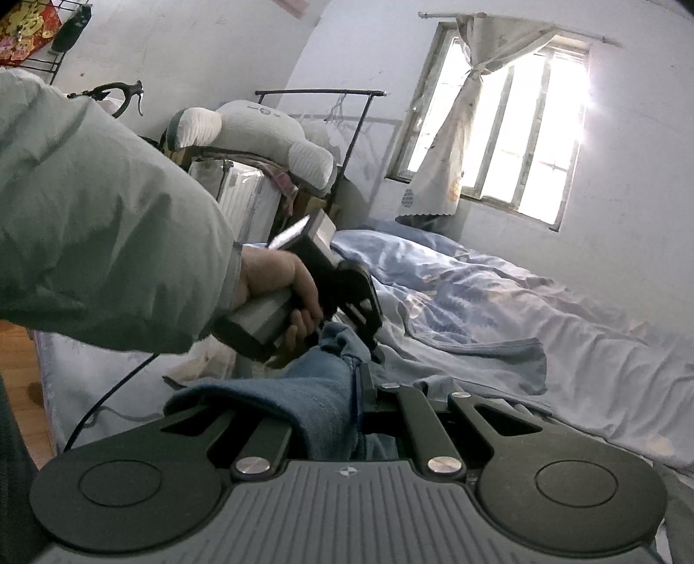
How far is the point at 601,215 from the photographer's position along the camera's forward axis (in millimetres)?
1079

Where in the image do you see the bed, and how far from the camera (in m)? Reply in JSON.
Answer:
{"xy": [565, 329], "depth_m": 0.785}

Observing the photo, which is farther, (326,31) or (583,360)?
(326,31)

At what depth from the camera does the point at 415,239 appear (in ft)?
4.558

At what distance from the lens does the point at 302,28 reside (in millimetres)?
1958

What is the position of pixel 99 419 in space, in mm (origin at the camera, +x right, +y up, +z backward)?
(-209, -113, -196)

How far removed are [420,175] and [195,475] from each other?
5.024 ft

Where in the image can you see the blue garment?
(312,391)

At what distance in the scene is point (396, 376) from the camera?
1.569 feet

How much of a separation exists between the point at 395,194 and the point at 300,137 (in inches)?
22.66

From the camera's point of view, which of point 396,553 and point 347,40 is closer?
point 396,553

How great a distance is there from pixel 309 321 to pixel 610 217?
4.711 ft

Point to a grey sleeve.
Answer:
(99, 225)

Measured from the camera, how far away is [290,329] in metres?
0.277

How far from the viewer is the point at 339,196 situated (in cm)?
177.6

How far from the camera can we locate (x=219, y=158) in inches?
48.53

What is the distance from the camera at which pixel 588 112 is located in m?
1.086

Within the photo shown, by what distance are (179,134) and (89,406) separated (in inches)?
44.70

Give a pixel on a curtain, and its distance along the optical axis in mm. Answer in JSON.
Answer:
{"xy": [450, 145], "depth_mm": 1350}

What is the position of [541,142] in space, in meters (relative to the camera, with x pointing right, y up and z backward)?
(0.981, 0.712, -1.323)
